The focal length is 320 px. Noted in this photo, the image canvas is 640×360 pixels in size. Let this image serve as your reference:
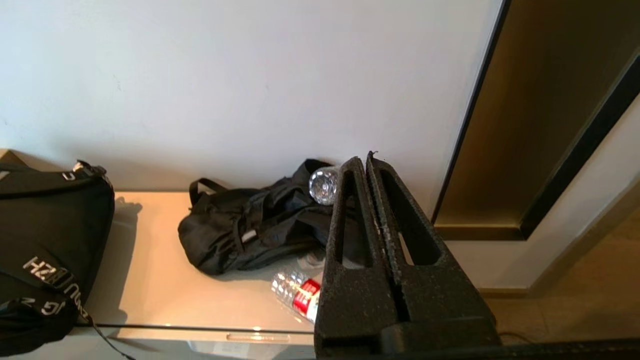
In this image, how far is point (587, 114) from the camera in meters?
0.643

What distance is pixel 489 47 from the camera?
0.520 m

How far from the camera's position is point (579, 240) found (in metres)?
0.988

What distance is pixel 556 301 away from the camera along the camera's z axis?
1432mm

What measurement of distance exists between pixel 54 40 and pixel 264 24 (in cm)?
37.9

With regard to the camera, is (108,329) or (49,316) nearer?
(49,316)

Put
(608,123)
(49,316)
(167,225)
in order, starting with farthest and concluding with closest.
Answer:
(167,225), (608,123), (49,316)

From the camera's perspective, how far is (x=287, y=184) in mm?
685

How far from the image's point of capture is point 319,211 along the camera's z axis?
61.4 cm

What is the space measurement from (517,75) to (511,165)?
10.46 inches

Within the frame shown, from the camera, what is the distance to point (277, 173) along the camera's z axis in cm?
79.9

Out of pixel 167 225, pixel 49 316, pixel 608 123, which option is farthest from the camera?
pixel 167 225

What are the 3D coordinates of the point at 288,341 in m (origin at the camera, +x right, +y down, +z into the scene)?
(-0.065, 0.301, 0.607)

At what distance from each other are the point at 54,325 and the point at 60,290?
0.179ft

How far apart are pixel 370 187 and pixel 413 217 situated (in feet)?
0.063

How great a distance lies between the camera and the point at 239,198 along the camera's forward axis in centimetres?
76.2

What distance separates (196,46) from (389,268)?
0.588 meters

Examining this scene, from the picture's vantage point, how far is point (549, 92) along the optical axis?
60.0 centimetres

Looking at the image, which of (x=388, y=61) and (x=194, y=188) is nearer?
(x=388, y=61)

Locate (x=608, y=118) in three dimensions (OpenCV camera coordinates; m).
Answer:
(0.559, -0.123, 0.626)

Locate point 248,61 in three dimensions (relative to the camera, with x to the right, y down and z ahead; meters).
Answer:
(-0.133, -0.215, 0.574)

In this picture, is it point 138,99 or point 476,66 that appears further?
point 138,99

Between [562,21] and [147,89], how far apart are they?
73.2cm
